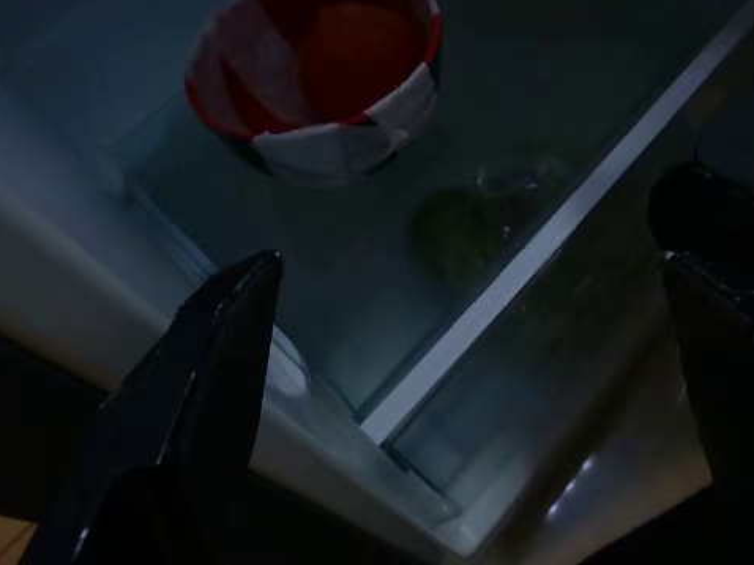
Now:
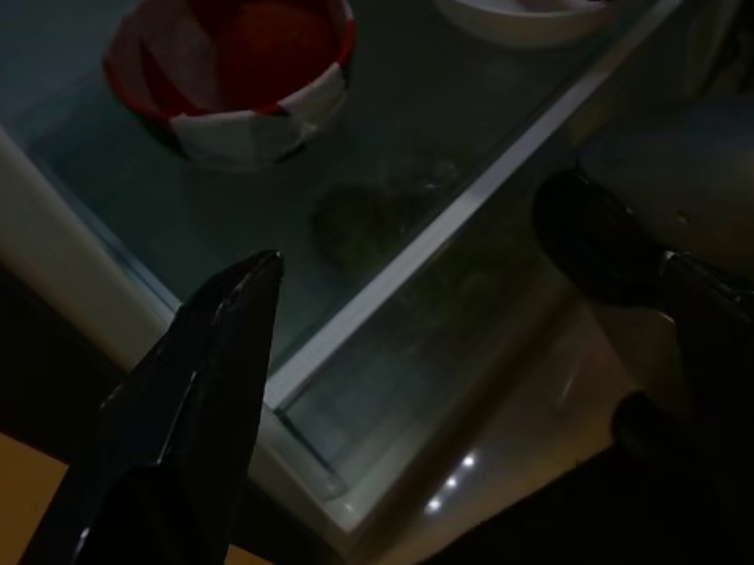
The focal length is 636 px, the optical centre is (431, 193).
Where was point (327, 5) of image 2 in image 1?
[409, 1]
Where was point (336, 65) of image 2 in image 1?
[424, 65]
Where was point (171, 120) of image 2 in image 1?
[253, 140]
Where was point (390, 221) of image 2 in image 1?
[493, 225]
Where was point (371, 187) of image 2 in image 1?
[470, 189]
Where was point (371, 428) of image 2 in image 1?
[485, 446]
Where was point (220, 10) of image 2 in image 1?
[299, 18]
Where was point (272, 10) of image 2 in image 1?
[352, 12]
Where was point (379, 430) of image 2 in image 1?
[493, 447]
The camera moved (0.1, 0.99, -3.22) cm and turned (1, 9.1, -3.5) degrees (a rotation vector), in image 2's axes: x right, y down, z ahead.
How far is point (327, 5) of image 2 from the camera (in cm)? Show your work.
Same point in image 1: (409, 1)
Lens distortion: small
With the camera's turn undone = (409, 1) rotated by (-1, -9.1, 3.5) degrees = (319, 6)
Disparity in x = 319 − 327 = -8 px, too small to triangulate
Estimated depth ≈ 35.8 cm
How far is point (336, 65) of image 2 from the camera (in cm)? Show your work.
Same point in image 1: (424, 65)
Lens distortion: small
With the camera's turn undone = (424, 65) rotated by (-1, -9.1, 3.5) degrees = (330, 72)
Disparity in y = 72 − 65 = 7 px, too small to triangulate
Estimated depth ≈ 34.2 cm
